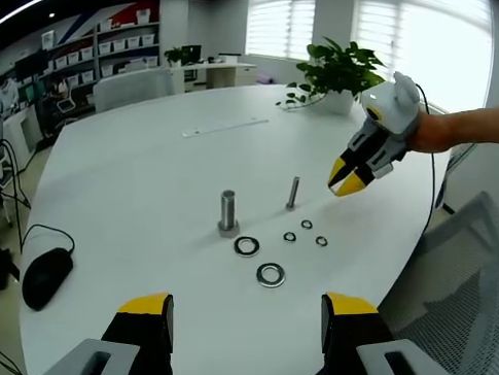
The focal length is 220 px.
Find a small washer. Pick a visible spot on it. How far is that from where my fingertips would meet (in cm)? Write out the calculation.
Where the fingertips would meet: at (246, 303), depth ≈ 11.6 cm
Small washer: at (270, 266), depth ≈ 27.4 cm
Ahead = object depth - fingertip depth = 27.4 - 11.6 = 15.8 cm
Right of the fingertips ≈ 3.5 cm
Down from the fingertips ≈ 2.6 cm
Distance = sqrt(ahead^2 + right^2 + down^2) = sqrt(15.8^2 + 3.5^2 + 2.6^2) = 16.4 cm
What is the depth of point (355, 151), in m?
0.299
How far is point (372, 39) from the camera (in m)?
1.719
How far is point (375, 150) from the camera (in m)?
0.288
